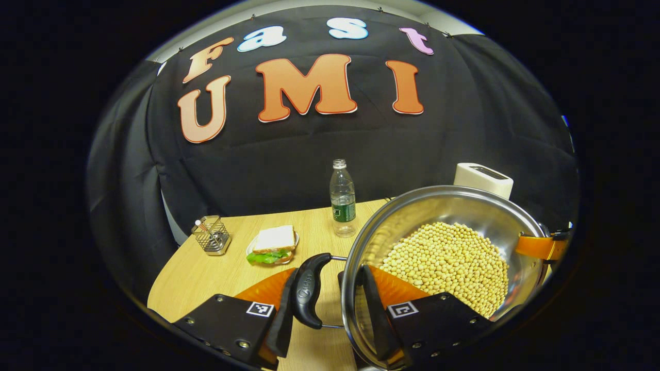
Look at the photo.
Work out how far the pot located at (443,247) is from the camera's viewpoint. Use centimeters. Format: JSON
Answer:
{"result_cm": 15.1}
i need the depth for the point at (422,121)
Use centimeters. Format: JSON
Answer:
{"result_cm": 54.3}
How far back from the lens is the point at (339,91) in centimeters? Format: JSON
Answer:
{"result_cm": 50.3}
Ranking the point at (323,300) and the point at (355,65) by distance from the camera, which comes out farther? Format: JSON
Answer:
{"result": "point at (355,65)"}
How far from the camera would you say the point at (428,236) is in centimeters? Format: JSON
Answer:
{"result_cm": 17.2}
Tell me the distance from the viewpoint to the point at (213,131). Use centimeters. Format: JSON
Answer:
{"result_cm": 53.8}
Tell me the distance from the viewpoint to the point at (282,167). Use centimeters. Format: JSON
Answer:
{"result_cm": 63.1}
